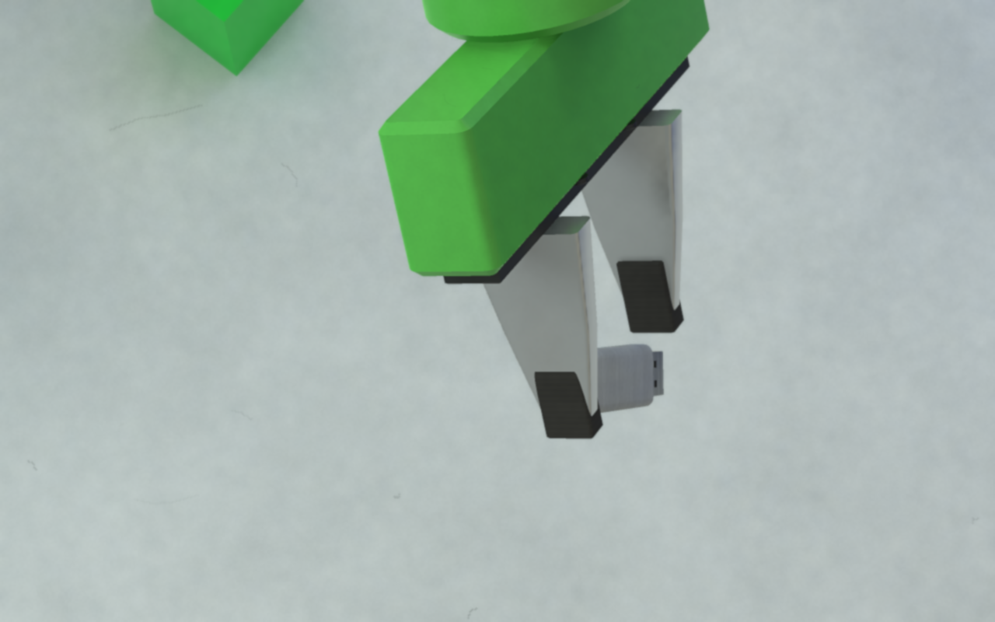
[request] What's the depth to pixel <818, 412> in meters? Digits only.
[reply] 1.29
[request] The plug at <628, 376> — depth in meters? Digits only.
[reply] 1.00
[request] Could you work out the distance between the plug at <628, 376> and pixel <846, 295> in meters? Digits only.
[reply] 0.32
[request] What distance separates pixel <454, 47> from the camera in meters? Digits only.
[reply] 1.34
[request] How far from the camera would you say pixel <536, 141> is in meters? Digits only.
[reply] 0.93
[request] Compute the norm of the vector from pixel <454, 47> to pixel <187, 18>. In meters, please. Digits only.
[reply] 0.10
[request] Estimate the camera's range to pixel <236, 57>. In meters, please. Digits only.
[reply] 1.32
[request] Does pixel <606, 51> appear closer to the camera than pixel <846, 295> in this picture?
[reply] Yes.
